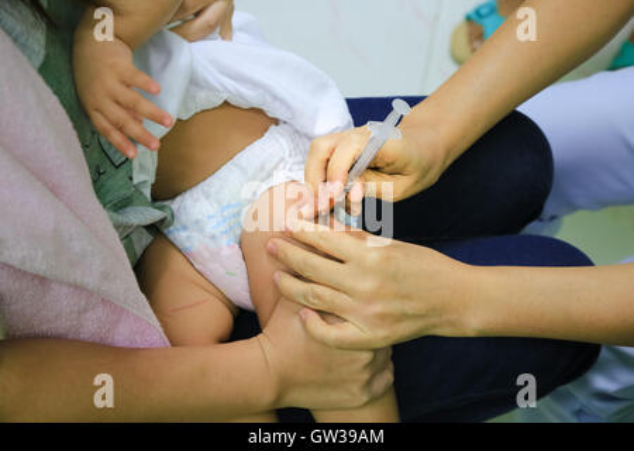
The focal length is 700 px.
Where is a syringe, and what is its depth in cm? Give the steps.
Location: (371, 154)
Endpoints: (338, 220), (400, 99)
Span in pixels = √((400 - 338)² + (220 - 99)²) = 136 px
Physical span ≈ 10.0 cm
Depth = focal length · physical span / span in pixels = 700 · 10.0 / 136 = 51.5 cm
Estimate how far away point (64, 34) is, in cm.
53.6
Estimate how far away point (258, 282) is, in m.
0.595
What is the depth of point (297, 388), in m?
0.556
